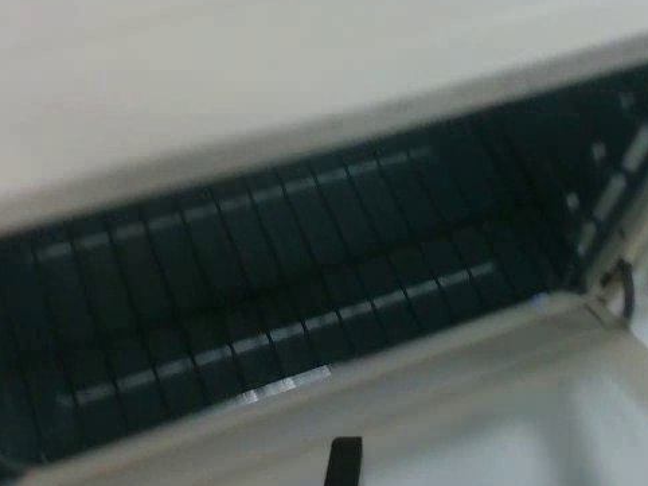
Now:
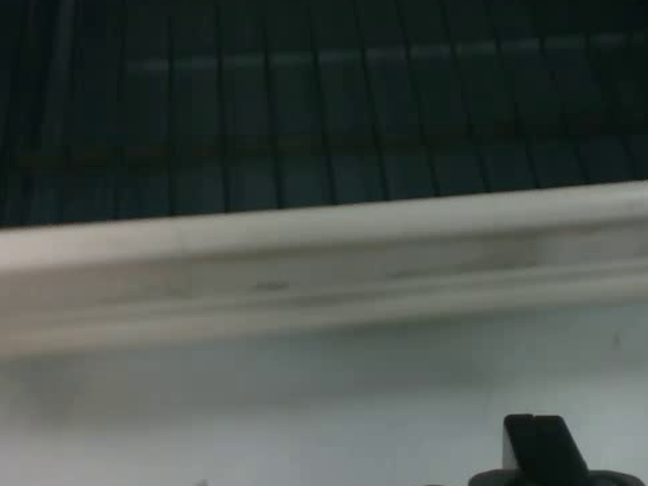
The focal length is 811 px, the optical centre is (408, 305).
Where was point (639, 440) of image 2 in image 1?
[478, 468]
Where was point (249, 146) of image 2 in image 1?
[152, 304]
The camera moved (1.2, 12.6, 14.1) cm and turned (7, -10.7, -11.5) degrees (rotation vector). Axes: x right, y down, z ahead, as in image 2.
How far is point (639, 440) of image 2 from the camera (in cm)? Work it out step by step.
In image 1: (478, 468)
Lens distortion: small
Without the rotation = (478, 468) rotated by (-7, 10.7, 11.5) degrees = (592, 608)
Parallax in y = 608 − 440 = 168 px
Pixels from centre = 608 − 305 = 303 px
Depth = (focal length × move down − pixels from centre × move ahead) ÷ parallax = (811 × 12.6 − 303 × 14.1) ÷ 168 = (10218.6 − 4272.3) ÷ 168 = 5946.3 ÷ 168 = 35.4 cm
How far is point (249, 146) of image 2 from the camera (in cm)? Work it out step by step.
In image 1: (152, 304)
Lens distortion: small
Without the rotation = (152, 304) rotated by (-7, 10.7, 11.5) degrees = (305, 367)
Parallax in y = 367 − 146 = 221 px
Pixels from centre = 367 − 305 = 62 px
Depth = (focal length × move down − pixels from centre × move ahead) ÷ parallax = (811 × 12.6 − 62 × 14.1) ÷ 221 = (10218.6 − 874.2) ÷ 221 = 9344.4 ÷ 221 = 42.3 cm
